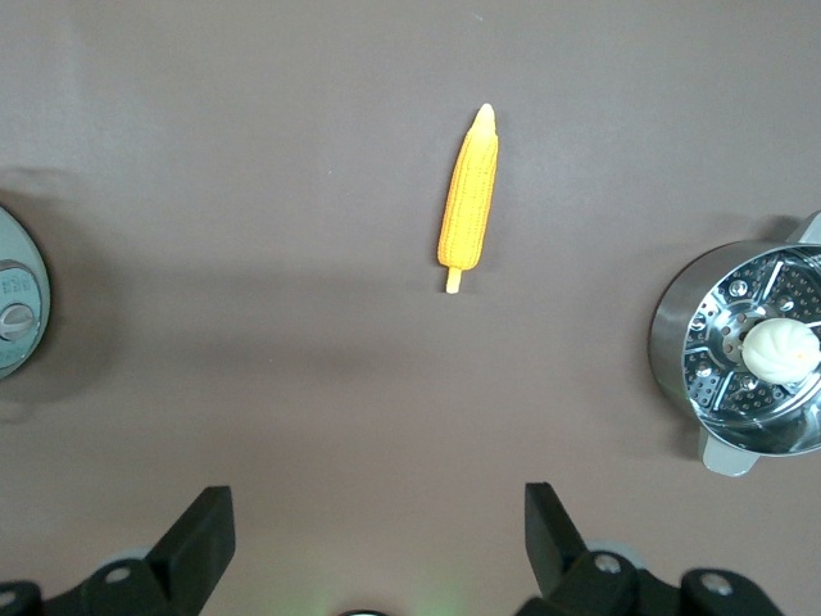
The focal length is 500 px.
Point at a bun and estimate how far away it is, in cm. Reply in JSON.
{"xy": [783, 347], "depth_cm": 54.5}
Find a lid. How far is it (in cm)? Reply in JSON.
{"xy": [19, 315], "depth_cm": 52.1}
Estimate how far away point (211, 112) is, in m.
0.56
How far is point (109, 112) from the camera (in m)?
0.56
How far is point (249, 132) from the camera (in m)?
0.56
